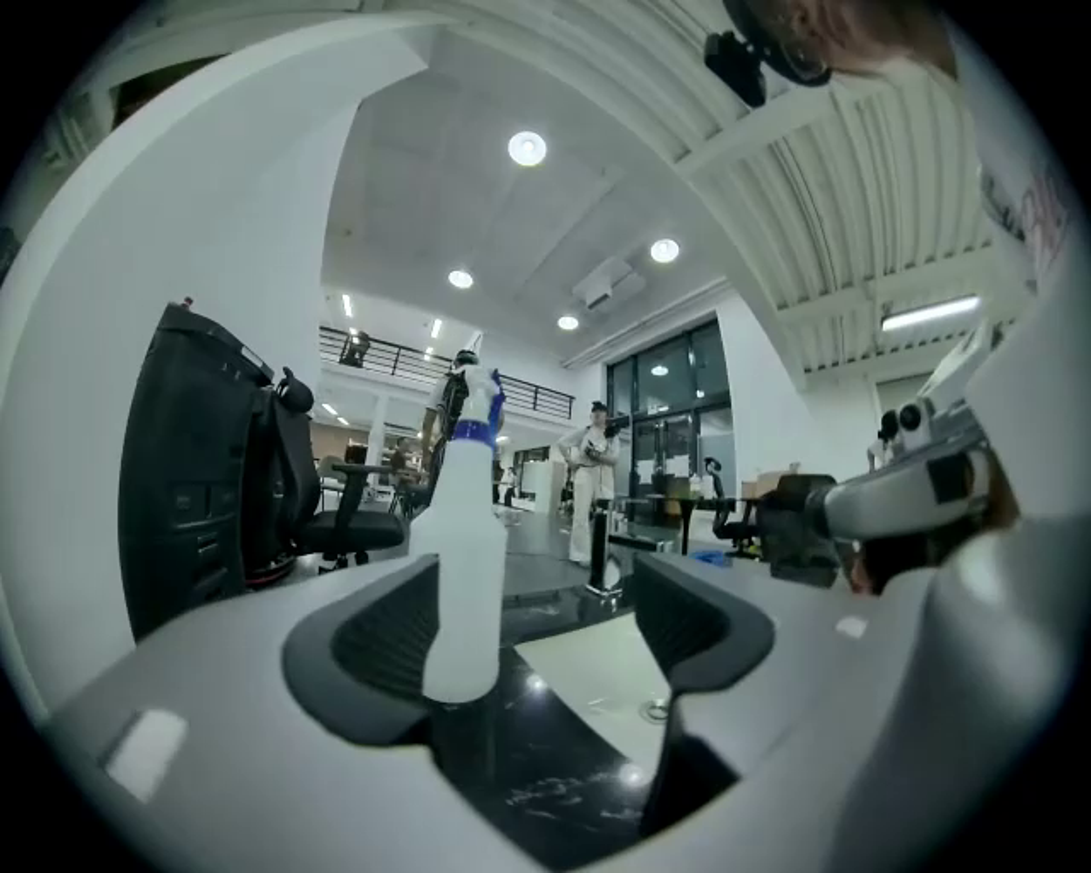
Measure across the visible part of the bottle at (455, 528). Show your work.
Physical size ~ 7.1 cm
Opposite edges: (411, 528), (505, 528)
Size in the image = 505 - 411 = 94 px
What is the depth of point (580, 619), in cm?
31.1
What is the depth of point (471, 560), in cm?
17.0
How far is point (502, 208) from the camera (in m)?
3.801
